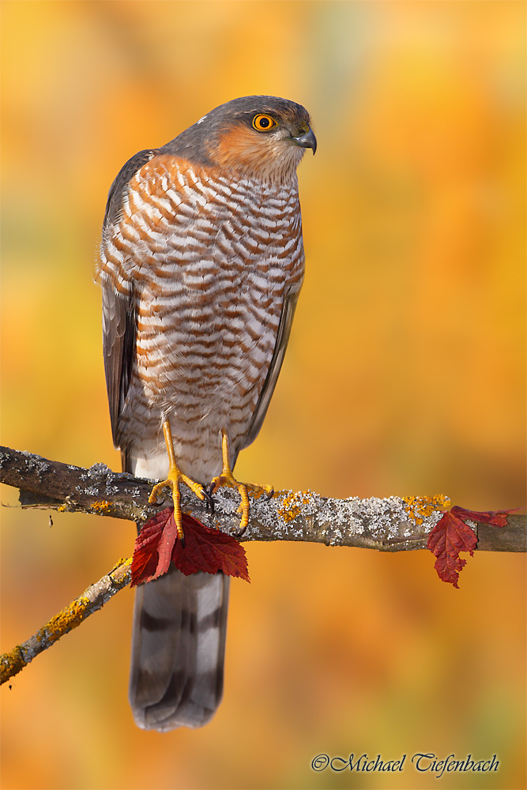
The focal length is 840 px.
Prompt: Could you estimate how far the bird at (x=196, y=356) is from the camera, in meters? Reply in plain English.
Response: Relative to the camera, the bird at (x=196, y=356) sits at a depth of 0.414 meters.

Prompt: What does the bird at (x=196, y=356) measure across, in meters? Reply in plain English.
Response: The physical width of the bird at (x=196, y=356) comes out to 0.087 meters.

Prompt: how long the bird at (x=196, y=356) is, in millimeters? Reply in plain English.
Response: The actual length of the bird at (x=196, y=356) is close to 310 millimeters.

